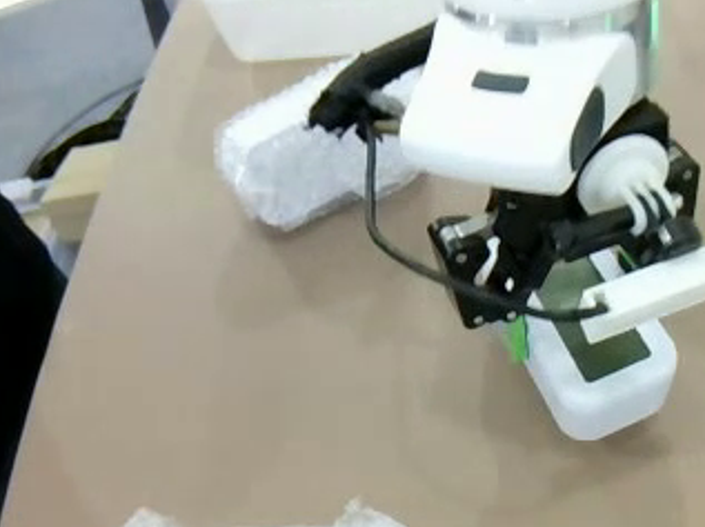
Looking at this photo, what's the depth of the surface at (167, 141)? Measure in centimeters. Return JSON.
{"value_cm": 70.8}
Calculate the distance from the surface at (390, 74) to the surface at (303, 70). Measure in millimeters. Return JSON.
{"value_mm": 379}
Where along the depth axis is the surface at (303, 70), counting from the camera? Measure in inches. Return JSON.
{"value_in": 28.6}
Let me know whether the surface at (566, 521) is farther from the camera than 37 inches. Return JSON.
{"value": false}
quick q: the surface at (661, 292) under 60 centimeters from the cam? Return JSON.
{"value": true}
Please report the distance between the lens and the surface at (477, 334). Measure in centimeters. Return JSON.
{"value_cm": 52.1}
